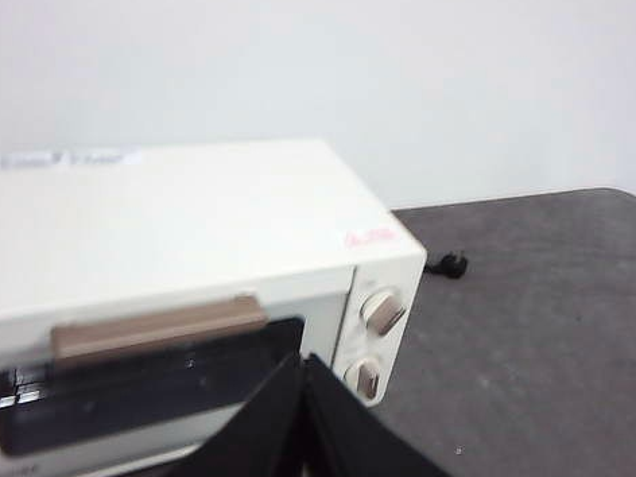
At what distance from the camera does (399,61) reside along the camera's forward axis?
31.83 inches

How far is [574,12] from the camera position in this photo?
880 millimetres

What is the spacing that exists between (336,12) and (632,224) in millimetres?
631

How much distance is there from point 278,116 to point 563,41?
1.447 ft

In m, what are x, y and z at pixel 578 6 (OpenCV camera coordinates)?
(0.364, -0.325, 0.876)

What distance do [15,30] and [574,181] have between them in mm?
902

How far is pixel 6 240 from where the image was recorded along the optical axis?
41.5 cm

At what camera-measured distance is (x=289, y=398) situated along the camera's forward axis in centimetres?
10.6

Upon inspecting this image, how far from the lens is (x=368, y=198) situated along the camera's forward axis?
53.5cm

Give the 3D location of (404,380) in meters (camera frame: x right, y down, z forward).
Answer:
(0.093, 0.152, 0.651)

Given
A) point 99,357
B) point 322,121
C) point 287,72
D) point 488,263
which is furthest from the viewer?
point 488,263

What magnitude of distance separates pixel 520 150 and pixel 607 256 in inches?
8.30

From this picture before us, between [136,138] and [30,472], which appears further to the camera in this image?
[136,138]

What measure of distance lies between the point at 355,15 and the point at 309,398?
27.83 inches

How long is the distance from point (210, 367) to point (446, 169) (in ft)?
1.983

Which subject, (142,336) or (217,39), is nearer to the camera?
(142,336)

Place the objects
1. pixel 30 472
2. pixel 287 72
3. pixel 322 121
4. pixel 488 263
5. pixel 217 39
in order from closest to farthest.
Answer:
1. pixel 30 472
2. pixel 217 39
3. pixel 287 72
4. pixel 322 121
5. pixel 488 263

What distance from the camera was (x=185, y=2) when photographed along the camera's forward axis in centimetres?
66.0

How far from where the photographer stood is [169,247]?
0.436 metres

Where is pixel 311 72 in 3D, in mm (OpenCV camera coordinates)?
(-8, -207, 766)

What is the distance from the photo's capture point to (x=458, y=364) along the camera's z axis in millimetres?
684

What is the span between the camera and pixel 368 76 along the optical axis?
803 mm

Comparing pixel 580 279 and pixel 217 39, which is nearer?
pixel 217 39
